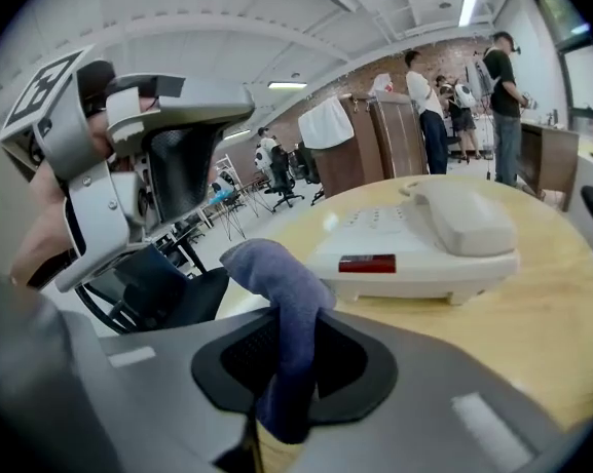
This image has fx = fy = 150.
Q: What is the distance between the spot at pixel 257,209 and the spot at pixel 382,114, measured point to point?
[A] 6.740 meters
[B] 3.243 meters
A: B
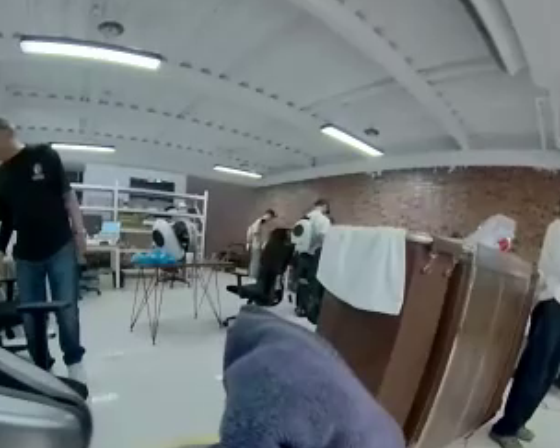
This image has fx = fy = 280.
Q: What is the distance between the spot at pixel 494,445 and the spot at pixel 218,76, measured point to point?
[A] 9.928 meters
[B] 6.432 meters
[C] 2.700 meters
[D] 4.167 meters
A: D
